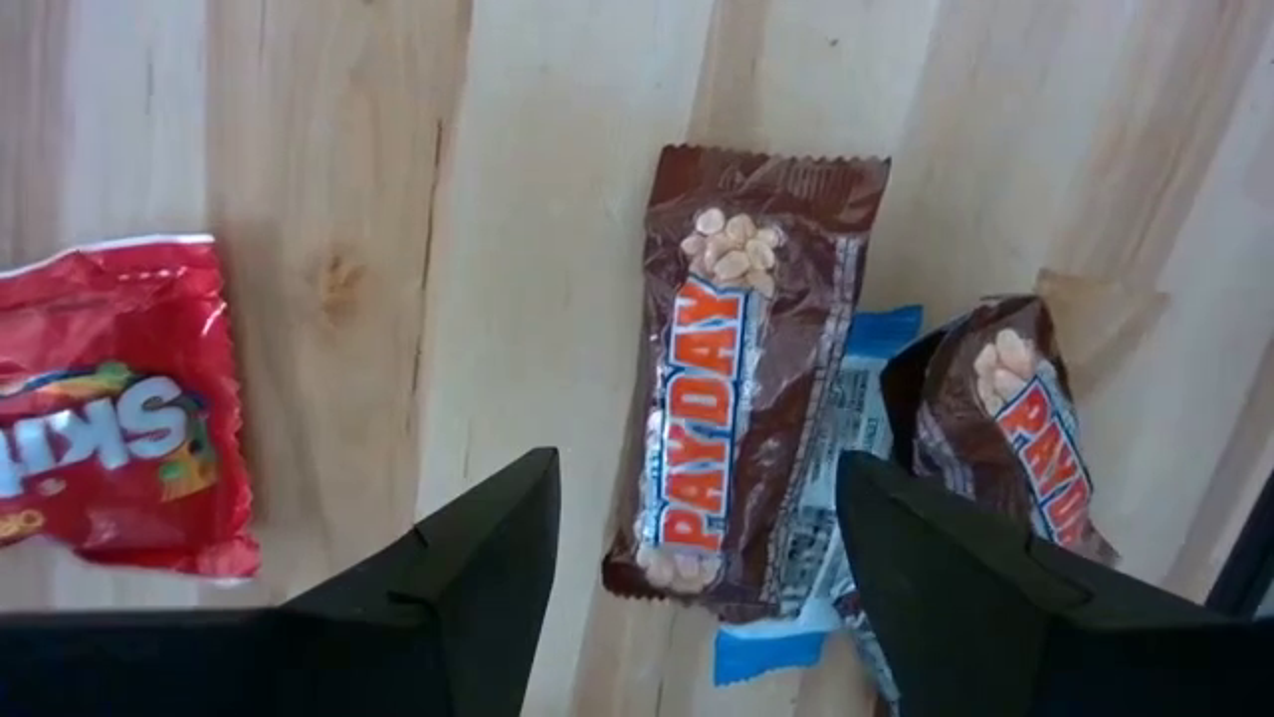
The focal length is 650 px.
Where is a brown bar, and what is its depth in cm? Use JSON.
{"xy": [743, 379], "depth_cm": 12.6}
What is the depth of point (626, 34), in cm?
12.2
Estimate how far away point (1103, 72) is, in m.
0.14
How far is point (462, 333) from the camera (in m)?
0.13
